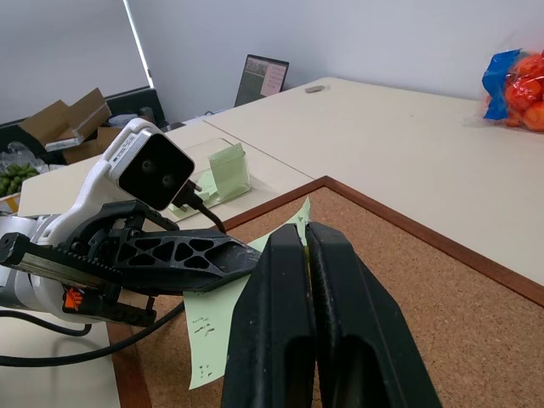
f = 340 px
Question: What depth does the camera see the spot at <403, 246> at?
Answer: About 0.31m

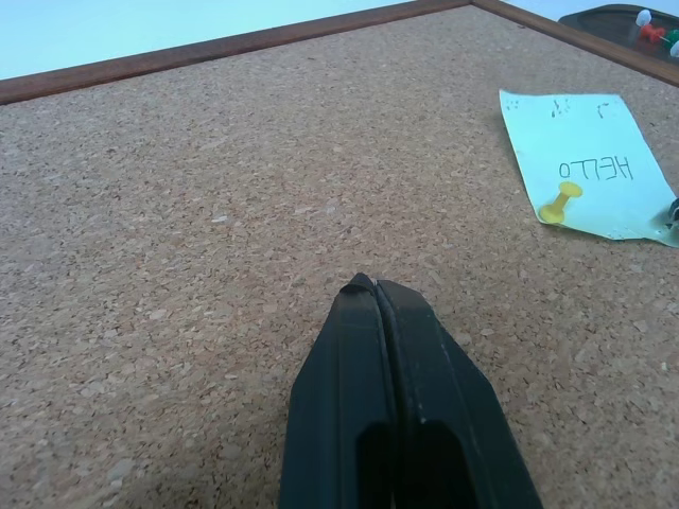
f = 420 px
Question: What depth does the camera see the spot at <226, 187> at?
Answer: About 0.14m

